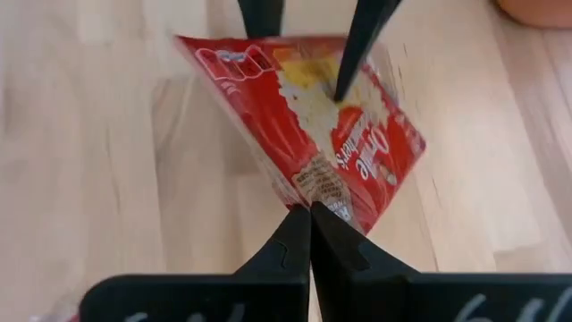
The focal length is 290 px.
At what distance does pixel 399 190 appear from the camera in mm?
214

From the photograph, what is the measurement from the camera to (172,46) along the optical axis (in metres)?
0.215

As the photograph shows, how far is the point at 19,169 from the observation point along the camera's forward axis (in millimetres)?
181

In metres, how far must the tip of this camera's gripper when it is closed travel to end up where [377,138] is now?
0.072

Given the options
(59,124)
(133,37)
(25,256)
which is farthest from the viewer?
(133,37)

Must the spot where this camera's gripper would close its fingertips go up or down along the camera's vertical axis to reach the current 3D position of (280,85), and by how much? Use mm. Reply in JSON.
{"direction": "up", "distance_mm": 54}

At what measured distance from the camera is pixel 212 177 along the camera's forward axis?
0.197 metres

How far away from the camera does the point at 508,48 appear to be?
25.9 cm

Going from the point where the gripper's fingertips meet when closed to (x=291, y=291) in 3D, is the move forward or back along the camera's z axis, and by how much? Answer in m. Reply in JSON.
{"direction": "back", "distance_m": 0.074}

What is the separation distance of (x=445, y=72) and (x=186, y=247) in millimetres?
246

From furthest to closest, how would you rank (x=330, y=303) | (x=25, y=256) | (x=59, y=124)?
(x=59, y=124)
(x=25, y=256)
(x=330, y=303)

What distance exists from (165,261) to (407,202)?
17.1cm

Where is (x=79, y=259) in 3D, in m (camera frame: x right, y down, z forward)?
(-0.125, 0.059, 0.174)

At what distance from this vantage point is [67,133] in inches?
7.50

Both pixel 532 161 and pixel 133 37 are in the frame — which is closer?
pixel 133 37

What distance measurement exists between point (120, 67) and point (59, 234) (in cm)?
11.8

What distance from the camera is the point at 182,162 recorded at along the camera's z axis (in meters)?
0.197

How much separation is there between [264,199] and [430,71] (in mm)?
176

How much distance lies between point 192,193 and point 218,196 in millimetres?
17

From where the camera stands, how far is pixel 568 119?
25.0cm

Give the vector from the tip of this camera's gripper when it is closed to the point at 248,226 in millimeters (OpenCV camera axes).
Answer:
(-35, 24, 84)

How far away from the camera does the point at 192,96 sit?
0.685 feet

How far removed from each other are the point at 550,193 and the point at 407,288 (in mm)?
276

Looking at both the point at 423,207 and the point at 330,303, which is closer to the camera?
the point at 330,303

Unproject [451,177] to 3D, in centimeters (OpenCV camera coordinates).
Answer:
(12.9, 1.1, 22.2)

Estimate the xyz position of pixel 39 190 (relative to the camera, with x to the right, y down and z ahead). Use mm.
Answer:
(-154, 17, 180)

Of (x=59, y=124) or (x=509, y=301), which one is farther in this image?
(x=59, y=124)
